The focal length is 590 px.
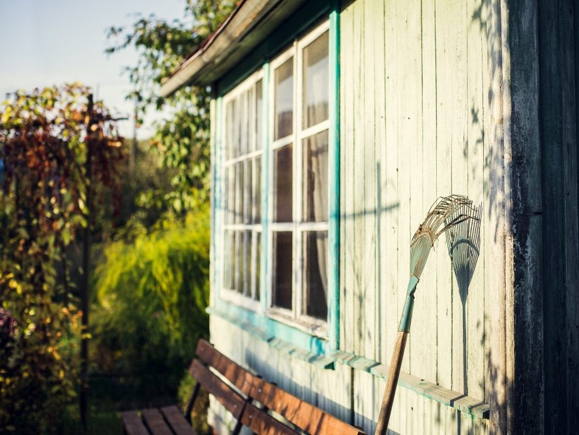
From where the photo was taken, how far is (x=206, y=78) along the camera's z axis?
5.79m

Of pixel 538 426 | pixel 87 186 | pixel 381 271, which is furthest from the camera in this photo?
pixel 87 186

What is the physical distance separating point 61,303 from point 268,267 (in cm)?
244

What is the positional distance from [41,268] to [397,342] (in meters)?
4.14

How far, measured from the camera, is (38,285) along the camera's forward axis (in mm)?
5442

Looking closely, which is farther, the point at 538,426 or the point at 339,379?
the point at 339,379

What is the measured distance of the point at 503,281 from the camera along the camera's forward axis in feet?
7.21

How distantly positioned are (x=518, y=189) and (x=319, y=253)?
1728 mm

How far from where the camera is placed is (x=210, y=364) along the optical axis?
4.94 meters

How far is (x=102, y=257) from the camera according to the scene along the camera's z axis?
10511 millimetres

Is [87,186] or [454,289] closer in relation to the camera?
[454,289]

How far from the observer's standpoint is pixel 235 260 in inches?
214

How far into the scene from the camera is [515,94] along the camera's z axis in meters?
2.22

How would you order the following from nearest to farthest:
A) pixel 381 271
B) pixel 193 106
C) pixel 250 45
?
pixel 381 271
pixel 250 45
pixel 193 106

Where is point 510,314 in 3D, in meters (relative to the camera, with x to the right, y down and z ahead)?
(0.82, 0.36, 2.17)

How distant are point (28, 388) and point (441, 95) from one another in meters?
4.67

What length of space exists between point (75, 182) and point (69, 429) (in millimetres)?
2395

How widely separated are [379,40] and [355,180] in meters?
0.76

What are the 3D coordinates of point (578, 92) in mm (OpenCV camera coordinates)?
(1180, -511, 2412)

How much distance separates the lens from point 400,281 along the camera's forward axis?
2865 mm

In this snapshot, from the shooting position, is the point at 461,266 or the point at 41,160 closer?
the point at 461,266

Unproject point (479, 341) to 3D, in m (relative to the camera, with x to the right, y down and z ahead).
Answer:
(0.75, 0.49, 2.34)

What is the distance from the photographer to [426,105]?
8.85ft
